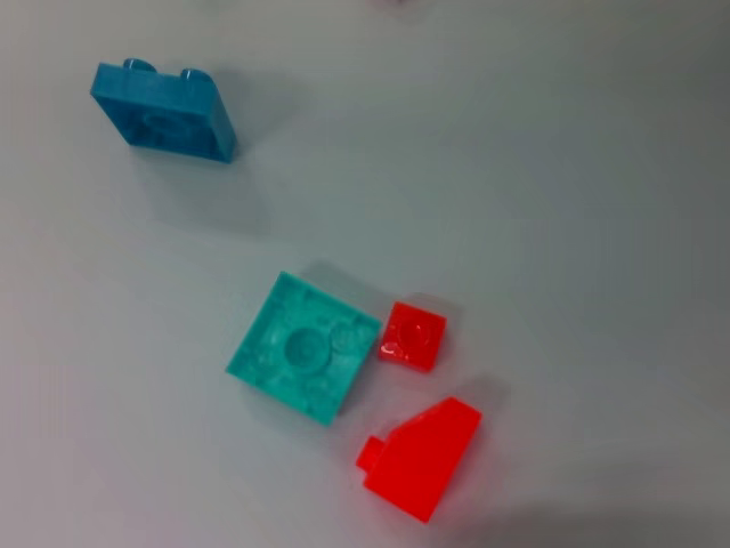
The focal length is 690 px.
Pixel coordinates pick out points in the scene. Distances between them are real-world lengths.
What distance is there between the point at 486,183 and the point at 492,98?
0.028 metres

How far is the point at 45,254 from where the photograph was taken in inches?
8.08

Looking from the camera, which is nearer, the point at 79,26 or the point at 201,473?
the point at 201,473

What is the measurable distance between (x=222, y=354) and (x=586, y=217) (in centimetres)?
11.5

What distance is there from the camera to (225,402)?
19.6 cm

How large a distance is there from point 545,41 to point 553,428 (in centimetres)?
12.0

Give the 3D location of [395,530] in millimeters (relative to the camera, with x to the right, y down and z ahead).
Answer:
(6, 68, 189)

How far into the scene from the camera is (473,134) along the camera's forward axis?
0.215 metres

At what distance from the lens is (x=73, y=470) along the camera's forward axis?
191 mm

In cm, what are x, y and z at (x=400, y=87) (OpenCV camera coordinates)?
(0.9, -6.0, 21.8)

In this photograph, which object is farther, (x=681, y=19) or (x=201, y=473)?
(x=681, y=19)

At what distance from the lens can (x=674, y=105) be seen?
0.217 metres

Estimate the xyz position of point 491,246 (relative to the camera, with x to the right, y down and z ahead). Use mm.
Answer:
(36, -10, 207)

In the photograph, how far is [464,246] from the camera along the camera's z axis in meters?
0.207

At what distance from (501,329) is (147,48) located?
5.55 inches

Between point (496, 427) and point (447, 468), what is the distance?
0.022 meters

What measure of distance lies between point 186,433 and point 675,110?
176 mm

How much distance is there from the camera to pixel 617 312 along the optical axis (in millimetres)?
203

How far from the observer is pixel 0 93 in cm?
21.7

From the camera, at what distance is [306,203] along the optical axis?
0.688 ft
